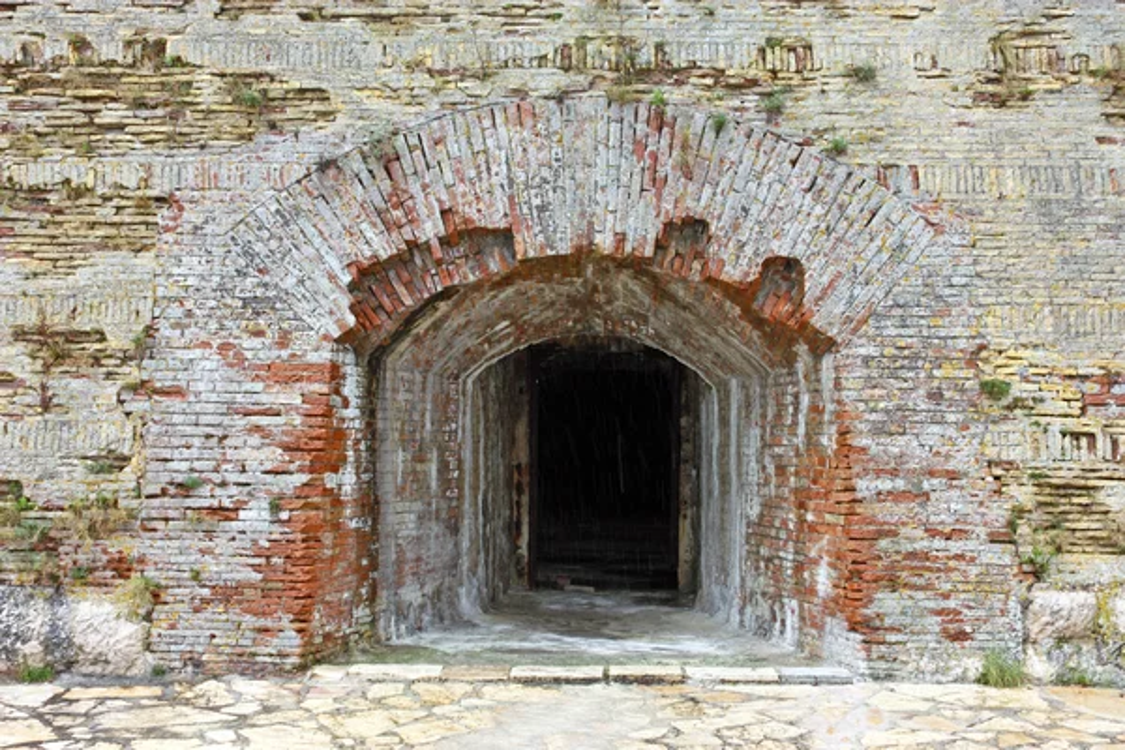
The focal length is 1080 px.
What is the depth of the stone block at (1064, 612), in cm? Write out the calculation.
Edge pixels: (1024, 615), (1094, 615)
True size ≈ 38.4 cm
Size in the image = 1094 − 1024 = 70 px
Distance from the camera = focal length × true size ÷ size in the image = 1080 × 38.4 ÷ 70 = 592.5 cm
